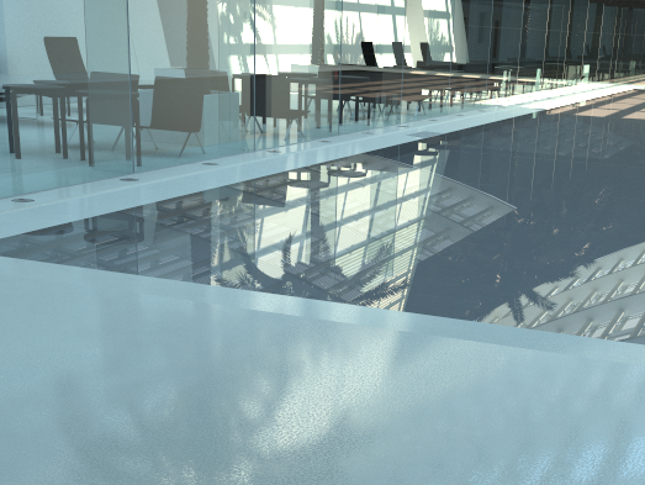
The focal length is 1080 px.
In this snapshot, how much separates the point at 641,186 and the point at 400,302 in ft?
23.2

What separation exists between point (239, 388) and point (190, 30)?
8414mm

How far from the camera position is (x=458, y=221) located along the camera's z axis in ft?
33.2

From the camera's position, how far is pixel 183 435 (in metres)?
4.42

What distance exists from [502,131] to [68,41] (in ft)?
34.5

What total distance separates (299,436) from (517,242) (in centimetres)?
513

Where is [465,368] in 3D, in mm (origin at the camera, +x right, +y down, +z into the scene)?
(729, 635, 5450)

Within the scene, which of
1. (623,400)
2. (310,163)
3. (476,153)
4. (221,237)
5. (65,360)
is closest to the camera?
(623,400)

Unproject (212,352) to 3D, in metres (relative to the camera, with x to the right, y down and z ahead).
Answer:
(-0.57, 0.57, 5.59)

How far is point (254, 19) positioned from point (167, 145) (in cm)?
255

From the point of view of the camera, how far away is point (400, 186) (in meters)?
12.2

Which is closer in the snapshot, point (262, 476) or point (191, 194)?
point (262, 476)

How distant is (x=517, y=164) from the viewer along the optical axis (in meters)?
14.8

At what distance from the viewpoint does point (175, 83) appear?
41.4 feet

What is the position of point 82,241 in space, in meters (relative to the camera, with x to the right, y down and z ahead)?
(-1.84, 0.01, 8.54)

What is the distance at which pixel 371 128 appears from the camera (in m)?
18.4

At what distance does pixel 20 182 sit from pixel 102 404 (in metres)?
5.91

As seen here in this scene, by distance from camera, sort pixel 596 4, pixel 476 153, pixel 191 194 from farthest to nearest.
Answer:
1. pixel 596 4
2. pixel 476 153
3. pixel 191 194

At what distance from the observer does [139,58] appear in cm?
1193

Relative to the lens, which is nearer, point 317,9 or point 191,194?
point 191,194

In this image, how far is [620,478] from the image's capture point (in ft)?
13.4

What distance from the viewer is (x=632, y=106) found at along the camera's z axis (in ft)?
94.5

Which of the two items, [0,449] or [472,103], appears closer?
[0,449]
